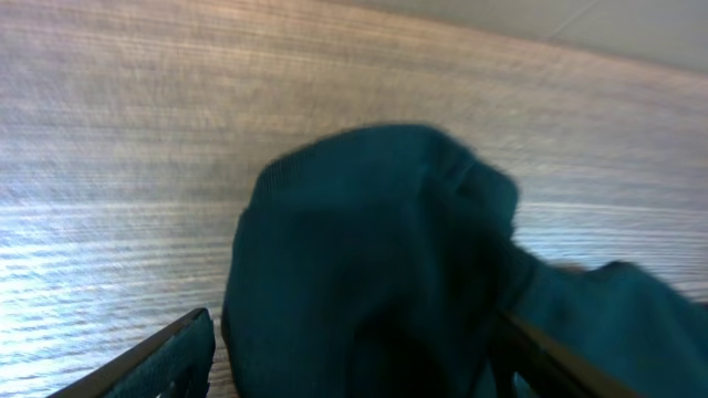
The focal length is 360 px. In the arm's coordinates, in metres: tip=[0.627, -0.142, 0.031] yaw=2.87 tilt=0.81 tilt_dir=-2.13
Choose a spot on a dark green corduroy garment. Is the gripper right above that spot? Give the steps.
Dark green corduroy garment: at (379, 269)
Going straight down, the gripper lands at: (322, 322)
Gap right in the image ≈ 0.021 m
Gap up in the image ≈ 0.019 m
Image right, in the arm's axes = (cos(yaw), sin(yaw)) = (cos(2.87), sin(2.87)) = (-0.963, 0.268)
Image up, in the arm's axes = (-sin(yaw), cos(yaw)) = (-0.268, -0.963)
Move = gap right * image right + gap up * image up = 0.021 * (-0.963, 0.268) + 0.019 * (-0.268, -0.963) = (-0.025, -0.013) m
New position = tip + move = (0.627, -0.142) + (-0.025, -0.013) = (0.602, -0.155) m
Length of the move = sqrt((-0.025)^2 + (-0.013)^2) = 0.028 m
Lined up (within 0.02 m)? 0.028 >= 0.02, so no
